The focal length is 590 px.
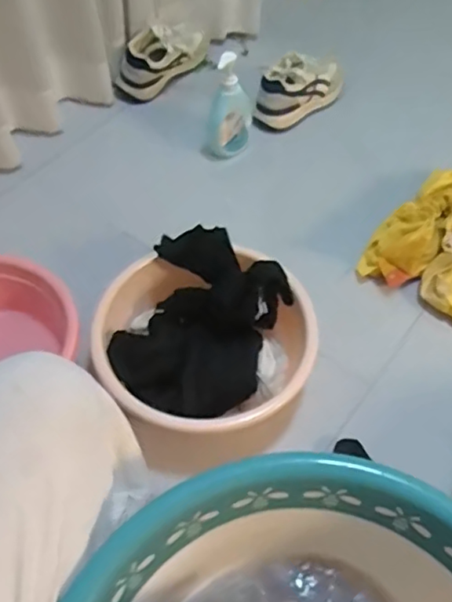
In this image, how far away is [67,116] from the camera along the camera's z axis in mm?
1271

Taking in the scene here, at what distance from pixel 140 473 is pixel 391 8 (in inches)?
76.46

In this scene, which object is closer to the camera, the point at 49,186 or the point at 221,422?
the point at 221,422

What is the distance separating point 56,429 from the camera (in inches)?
15.34

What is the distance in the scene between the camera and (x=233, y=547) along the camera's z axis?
49.5cm

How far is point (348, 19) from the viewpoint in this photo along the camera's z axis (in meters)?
1.961

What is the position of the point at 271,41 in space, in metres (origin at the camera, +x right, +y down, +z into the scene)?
(0.142, -0.808, 1.851)

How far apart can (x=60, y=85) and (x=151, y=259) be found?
0.565 m

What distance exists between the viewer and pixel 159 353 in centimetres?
84.6

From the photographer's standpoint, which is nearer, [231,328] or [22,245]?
[231,328]

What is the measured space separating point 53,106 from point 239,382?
0.742 meters

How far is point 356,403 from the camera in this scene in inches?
36.07

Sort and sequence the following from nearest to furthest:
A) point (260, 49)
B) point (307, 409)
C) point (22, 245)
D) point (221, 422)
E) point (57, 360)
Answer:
point (57, 360) < point (221, 422) < point (307, 409) < point (22, 245) < point (260, 49)

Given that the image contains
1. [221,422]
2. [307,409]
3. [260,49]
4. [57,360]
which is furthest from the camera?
[260,49]

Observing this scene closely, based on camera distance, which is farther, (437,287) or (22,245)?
(22,245)

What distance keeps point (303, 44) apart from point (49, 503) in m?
1.855

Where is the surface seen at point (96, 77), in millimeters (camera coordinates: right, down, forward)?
(-277, -480, 1289)

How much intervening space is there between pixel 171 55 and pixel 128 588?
3.702 feet

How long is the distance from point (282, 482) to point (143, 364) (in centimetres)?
43.2

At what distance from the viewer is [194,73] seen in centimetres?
140.0

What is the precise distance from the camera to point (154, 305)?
3.111 feet

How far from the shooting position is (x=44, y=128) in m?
1.246

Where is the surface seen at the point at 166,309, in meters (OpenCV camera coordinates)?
(-0.091, 0.013, 0.908)
